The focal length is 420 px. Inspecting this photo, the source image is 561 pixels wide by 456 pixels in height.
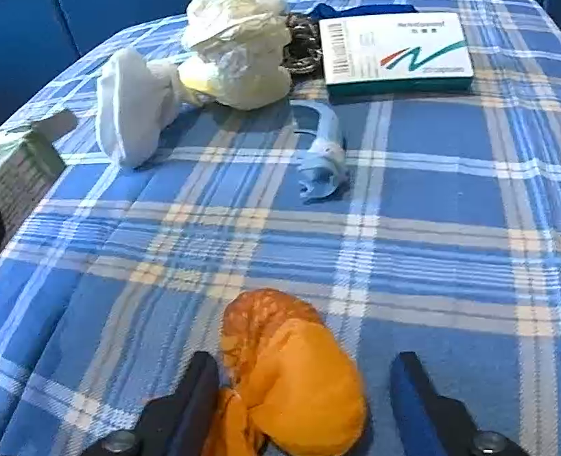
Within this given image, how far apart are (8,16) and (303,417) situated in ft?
2.906

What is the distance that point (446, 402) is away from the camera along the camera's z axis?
8.7 centimetres

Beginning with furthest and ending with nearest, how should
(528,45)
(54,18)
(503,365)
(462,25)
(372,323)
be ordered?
(54,18) > (462,25) > (528,45) > (372,323) > (503,365)

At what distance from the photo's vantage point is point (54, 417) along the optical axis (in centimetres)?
13.4

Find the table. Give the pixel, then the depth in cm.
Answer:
(473, 218), 16.3 cm

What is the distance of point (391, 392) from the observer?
0.379 feet

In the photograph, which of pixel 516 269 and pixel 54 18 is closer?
pixel 516 269

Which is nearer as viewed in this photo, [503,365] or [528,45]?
[503,365]

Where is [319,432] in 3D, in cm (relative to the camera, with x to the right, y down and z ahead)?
(1.0, 5.2, 9.9)

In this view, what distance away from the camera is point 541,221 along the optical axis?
154 mm

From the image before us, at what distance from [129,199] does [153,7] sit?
573 mm

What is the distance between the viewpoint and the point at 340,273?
0.157 meters

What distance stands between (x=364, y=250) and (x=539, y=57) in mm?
233

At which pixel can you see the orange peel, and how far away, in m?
(293, 383), 0.105 m

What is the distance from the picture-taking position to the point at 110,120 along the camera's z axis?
0.214 metres

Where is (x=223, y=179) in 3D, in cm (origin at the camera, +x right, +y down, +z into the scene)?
(-2.9, -2.5, 21.4)

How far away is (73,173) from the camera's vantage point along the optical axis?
25.8 cm

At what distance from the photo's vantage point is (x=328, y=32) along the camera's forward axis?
0.793 ft

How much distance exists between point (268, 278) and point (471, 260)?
79mm
